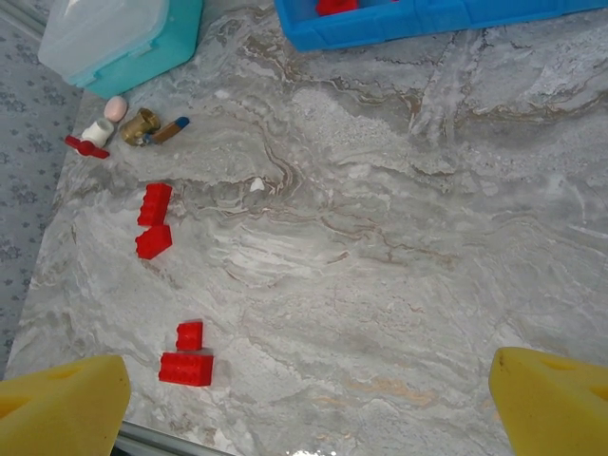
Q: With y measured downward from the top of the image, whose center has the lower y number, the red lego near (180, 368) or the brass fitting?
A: The brass fitting.
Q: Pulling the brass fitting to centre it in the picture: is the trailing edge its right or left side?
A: Left.
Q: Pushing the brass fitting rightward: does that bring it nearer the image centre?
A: Yes.
